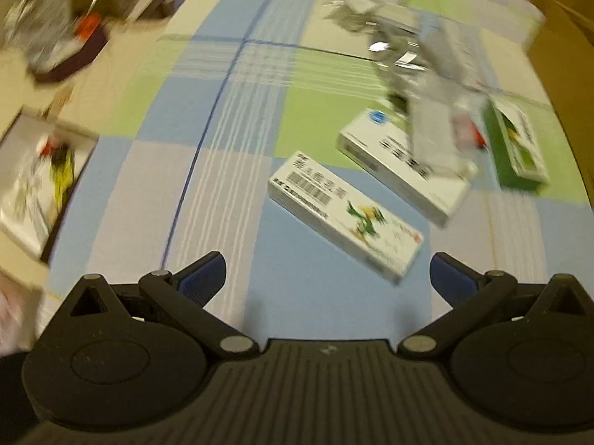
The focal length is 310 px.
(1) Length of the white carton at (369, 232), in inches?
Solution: approximately 5.0 in
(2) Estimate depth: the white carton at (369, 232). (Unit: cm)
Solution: approximately 23.2 cm
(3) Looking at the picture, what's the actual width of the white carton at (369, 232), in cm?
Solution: approximately 4.4 cm
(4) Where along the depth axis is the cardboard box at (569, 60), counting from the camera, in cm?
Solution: approximately 35.3 cm
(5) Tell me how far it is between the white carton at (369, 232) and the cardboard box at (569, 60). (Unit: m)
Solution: approximately 0.426 m
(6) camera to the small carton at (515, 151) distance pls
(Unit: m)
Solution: approximately 0.299 m
